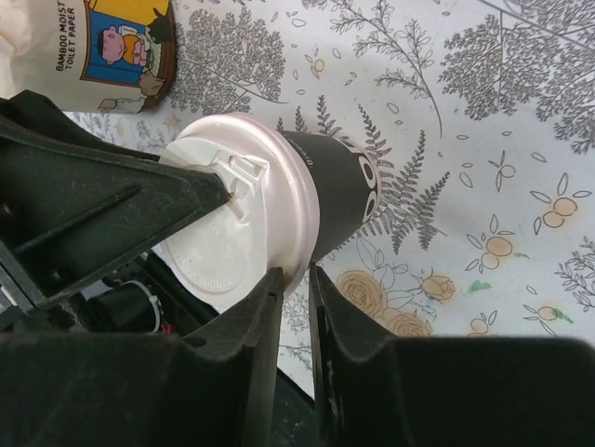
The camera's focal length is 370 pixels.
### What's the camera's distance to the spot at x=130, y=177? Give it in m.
0.146 m

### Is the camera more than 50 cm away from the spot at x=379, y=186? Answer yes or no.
No

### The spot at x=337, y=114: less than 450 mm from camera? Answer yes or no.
Yes

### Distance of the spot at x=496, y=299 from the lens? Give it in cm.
20.9 cm

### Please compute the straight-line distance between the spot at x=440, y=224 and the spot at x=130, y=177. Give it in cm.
16.9 cm

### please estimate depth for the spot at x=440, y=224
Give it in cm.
21.7 cm

